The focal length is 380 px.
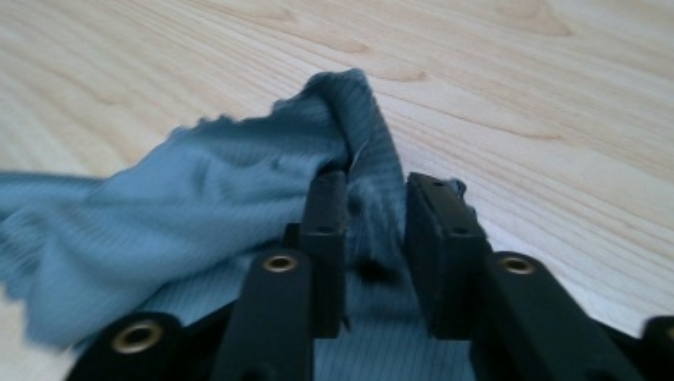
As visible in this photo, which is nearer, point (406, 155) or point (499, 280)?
point (499, 280)

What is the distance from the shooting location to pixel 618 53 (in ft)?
0.576

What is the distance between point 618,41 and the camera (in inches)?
7.04

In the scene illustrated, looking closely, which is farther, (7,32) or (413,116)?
(7,32)

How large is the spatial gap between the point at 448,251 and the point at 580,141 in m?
0.119

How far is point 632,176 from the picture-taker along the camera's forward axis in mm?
147

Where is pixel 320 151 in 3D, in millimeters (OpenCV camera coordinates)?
(-6, -14, 138)

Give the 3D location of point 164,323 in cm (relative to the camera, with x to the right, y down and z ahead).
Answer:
(-2.8, 2.2, 6.1)

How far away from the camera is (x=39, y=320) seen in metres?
0.117

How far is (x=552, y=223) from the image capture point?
0.141 m

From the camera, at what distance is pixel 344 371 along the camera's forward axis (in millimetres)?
107

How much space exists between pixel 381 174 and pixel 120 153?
0.405ft

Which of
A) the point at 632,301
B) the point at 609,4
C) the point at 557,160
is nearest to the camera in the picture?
the point at 632,301

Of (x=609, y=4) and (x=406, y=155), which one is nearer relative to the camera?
(x=406, y=155)

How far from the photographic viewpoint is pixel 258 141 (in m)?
0.145

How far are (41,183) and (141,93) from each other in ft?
0.199

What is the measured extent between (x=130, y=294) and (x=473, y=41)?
0.182 m

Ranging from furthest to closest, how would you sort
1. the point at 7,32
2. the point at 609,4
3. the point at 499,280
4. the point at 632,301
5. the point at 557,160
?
the point at 7,32 → the point at 609,4 → the point at 557,160 → the point at 632,301 → the point at 499,280

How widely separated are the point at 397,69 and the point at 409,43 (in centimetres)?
1.9

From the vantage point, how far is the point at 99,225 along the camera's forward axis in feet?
0.431

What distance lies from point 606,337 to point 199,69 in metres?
0.197

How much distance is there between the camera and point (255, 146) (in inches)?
5.66

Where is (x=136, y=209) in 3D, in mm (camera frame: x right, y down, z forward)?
(-70, 7, 134)
